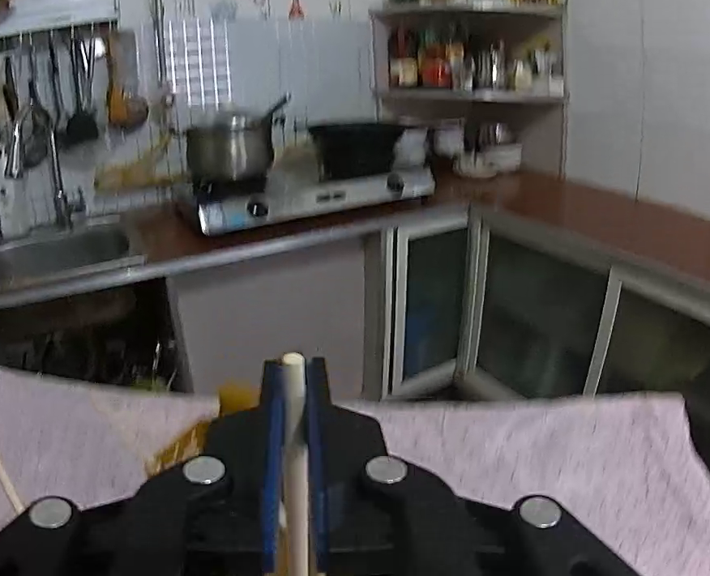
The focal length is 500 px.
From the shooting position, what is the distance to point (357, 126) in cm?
144.1

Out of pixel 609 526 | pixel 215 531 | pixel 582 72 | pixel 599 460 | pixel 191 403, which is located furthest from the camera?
pixel 582 72

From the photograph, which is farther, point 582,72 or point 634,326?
point 582,72

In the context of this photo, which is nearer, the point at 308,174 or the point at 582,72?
the point at 308,174

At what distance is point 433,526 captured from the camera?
71 mm

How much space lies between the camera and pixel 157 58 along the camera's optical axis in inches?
54.54

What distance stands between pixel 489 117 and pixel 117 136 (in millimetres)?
1493

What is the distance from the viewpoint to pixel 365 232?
141.1cm

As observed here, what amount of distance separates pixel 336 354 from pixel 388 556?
4.806ft

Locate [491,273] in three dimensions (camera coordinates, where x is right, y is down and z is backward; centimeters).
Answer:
(43.8, -4.1, -155.6)

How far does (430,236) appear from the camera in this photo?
147.4 cm

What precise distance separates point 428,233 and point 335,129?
16.36 inches

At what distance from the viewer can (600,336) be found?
3.886ft

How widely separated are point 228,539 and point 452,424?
551mm

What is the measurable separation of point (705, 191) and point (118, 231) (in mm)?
1829

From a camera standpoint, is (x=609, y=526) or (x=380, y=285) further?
(x=380, y=285)

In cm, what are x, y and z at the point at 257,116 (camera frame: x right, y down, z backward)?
(-25.3, -45.4, -124.7)

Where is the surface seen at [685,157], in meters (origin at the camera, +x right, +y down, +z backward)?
(1.110, -0.392, -1.347)

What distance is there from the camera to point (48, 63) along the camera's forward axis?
117.7 centimetres

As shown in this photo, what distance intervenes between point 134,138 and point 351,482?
5.295 feet

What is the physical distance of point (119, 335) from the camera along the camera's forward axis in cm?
155.1

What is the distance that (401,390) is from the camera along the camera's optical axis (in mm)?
1647

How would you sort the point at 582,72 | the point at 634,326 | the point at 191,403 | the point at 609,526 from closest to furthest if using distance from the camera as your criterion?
the point at 609,526, the point at 191,403, the point at 634,326, the point at 582,72
